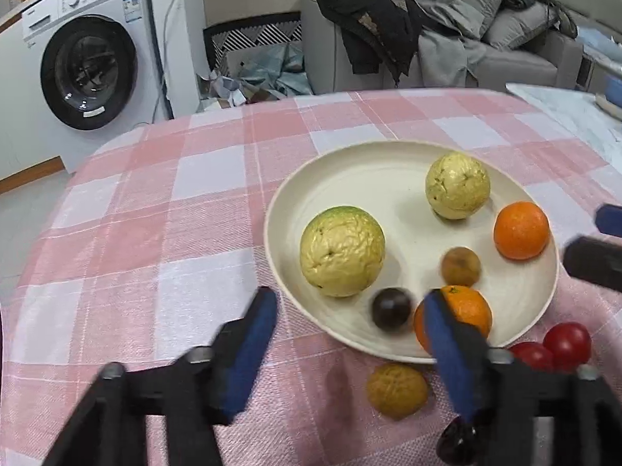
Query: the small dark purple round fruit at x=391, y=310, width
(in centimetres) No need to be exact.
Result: 2
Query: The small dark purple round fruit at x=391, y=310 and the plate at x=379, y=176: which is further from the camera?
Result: plate
